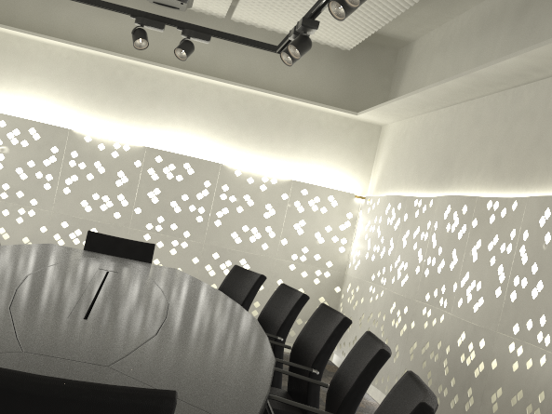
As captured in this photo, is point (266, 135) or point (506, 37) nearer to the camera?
point (506, 37)

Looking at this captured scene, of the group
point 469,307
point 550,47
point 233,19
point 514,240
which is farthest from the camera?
point 233,19

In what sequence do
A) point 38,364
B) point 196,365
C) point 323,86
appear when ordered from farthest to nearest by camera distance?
point 323,86 > point 196,365 > point 38,364

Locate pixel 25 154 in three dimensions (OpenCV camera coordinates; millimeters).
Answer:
(-1906, -394, 6365)

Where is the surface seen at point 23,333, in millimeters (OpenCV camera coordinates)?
(-596, 299, 1950)

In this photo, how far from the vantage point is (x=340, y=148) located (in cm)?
690

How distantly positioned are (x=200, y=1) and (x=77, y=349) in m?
4.56

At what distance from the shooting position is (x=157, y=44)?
21.8 feet

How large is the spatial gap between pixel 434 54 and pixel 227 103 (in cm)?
173

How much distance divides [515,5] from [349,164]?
2.45 m

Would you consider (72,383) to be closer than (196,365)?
Yes

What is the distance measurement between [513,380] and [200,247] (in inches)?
136

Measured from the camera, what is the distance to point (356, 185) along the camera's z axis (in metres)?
6.92

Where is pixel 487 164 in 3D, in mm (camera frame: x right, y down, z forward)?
(1174, -237, 4580)

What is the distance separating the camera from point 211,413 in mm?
1558

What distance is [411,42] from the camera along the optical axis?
662cm

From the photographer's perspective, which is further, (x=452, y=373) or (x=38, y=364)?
(x=452, y=373)

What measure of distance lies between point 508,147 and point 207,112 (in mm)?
2997

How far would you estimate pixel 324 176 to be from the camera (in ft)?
22.6

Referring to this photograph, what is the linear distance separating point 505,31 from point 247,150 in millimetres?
2601

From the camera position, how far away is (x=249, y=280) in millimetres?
4480

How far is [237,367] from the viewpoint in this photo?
210cm

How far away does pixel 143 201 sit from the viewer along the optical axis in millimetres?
6512
